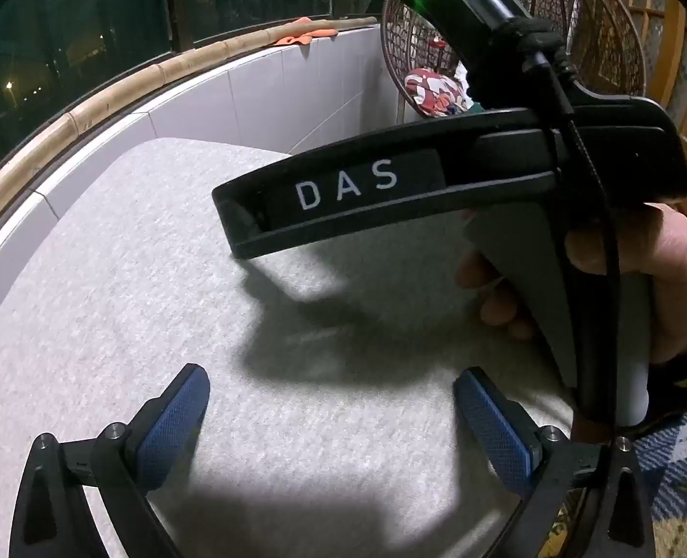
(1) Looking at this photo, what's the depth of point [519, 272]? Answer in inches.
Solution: 3.5 inches
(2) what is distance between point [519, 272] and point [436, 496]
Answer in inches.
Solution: 3.4 inches
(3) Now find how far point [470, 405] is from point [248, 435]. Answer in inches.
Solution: 3.3 inches
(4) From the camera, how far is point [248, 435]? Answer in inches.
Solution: 3.9 inches
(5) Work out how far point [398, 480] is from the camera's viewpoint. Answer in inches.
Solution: 3.6 inches
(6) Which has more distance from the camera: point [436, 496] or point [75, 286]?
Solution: Point [75, 286]
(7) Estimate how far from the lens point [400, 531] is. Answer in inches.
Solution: 3.1 inches
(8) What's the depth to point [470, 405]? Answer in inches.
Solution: 3.9 inches
